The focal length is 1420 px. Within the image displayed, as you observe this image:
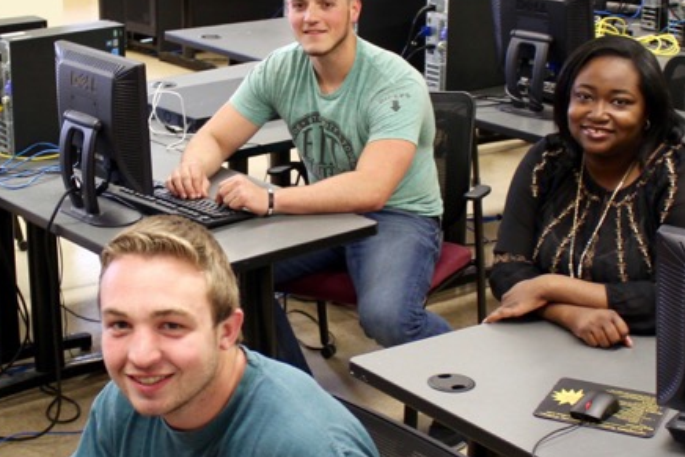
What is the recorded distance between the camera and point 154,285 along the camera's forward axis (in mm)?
1712

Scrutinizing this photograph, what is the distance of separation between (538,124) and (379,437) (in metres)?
2.47

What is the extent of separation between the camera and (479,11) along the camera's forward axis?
486 cm

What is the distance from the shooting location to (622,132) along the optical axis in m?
3.02

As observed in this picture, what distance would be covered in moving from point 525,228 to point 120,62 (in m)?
1.04

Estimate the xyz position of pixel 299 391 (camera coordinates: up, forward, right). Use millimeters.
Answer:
(-209, 1813, -55)

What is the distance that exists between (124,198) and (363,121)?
26.6 inches

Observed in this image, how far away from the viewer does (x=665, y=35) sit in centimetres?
575

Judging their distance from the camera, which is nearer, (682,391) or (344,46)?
(682,391)

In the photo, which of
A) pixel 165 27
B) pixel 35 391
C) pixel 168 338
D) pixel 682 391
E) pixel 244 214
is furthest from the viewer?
pixel 165 27

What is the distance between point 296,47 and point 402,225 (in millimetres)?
582

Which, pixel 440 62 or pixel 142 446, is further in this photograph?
pixel 440 62

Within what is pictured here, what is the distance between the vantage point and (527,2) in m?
4.62

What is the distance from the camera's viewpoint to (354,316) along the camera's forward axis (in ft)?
15.8

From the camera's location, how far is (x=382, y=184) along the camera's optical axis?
364 centimetres

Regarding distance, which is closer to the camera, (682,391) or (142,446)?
(142,446)

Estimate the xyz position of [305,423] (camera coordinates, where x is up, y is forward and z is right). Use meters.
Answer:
(-0.24, 1.76, -0.05)

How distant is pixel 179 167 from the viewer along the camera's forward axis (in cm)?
370

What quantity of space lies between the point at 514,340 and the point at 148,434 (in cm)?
115

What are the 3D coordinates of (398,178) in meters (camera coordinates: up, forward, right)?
(0.13, 3.68, 0.14)

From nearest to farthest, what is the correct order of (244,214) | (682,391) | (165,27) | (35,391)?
(682,391) < (244,214) < (35,391) < (165,27)

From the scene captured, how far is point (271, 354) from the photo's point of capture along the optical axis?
3646 mm

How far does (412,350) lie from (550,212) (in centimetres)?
55
